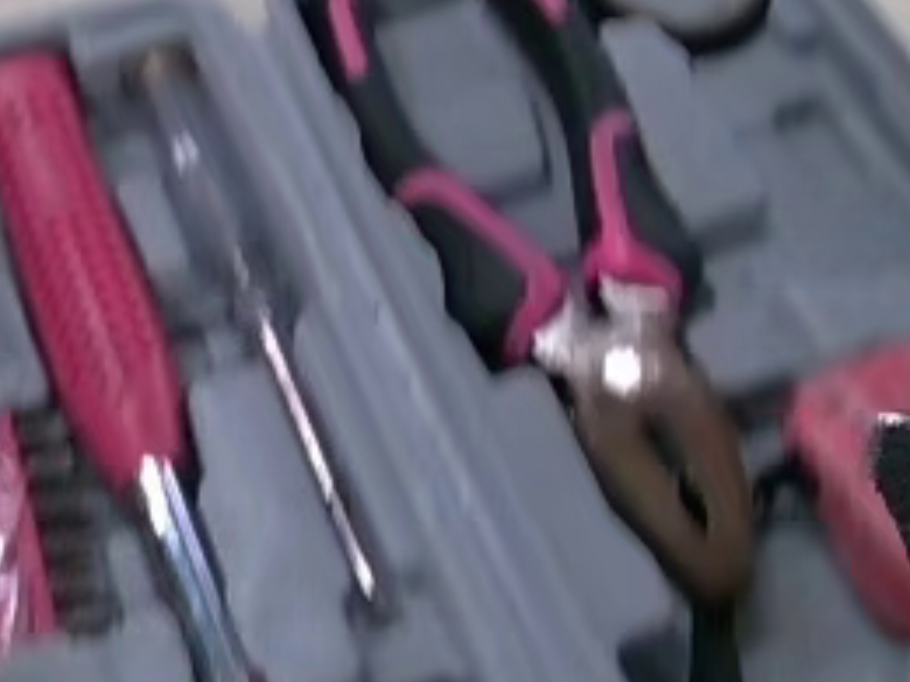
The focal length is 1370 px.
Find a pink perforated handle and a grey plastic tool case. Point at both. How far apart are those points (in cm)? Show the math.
Pink perforated handle: at (92, 302), depth ≈ 25.7 cm
Grey plastic tool case: at (862, 194), depth ≈ 26.9 cm
Gap in the image plane ≈ 15.1 cm
Depth gap = 26.9 - 25.7 = 1.2 cm
Distance = √(gap in the image plane² + depth gap²) = √(15.1² + 1.2²) = 15.1 cm
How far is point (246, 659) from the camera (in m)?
0.218
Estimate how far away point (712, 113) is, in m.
0.278
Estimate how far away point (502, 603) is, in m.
0.218
